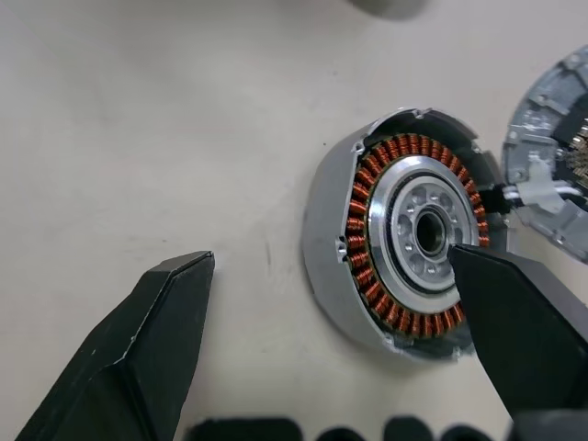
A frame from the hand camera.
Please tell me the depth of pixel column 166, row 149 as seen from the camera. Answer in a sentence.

In camera coordinates, pixel column 166, row 149 has a depth of 12.0 cm.

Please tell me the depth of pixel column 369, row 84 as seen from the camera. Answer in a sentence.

In camera coordinates, pixel column 369, row 84 has a depth of 16.8 cm.

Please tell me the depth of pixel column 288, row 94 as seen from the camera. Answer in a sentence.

In camera coordinates, pixel column 288, row 94 has a depth of 14.6 cm.

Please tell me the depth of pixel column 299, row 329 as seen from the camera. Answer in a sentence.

In camera coordinates, pixel column 299, row 329 has a depth of 13.0 cm.

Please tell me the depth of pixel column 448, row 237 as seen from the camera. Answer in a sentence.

In camera coordinates, pixel column 448, row 237 has a depth of 14.1 cm.

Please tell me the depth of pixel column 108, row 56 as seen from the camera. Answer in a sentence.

In camera coordinates, pixel column 108, row 56 has a depth of 11.6 cm.

